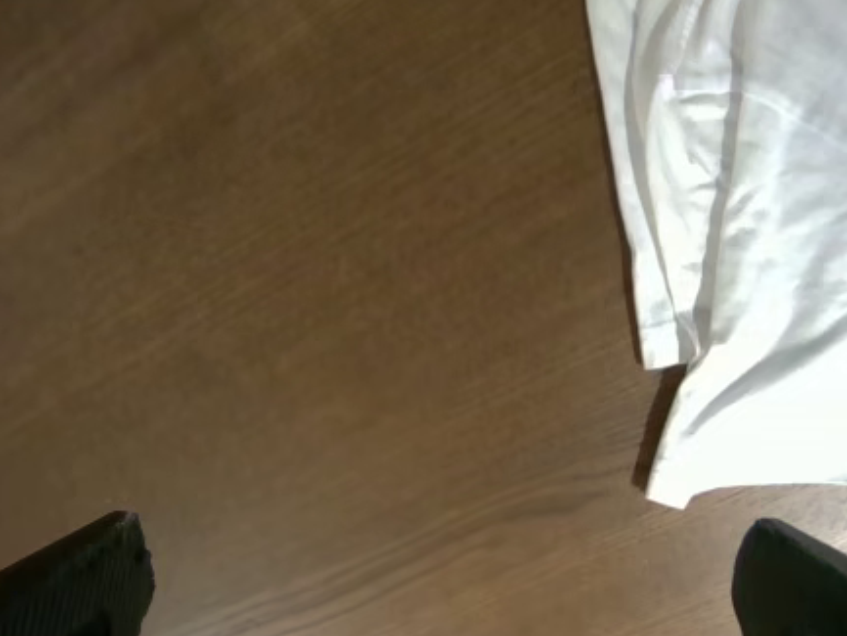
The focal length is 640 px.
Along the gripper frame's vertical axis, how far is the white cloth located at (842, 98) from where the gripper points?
up by 4.2 centimetres
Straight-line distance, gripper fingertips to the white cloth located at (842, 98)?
roughly 29.2 centimetres
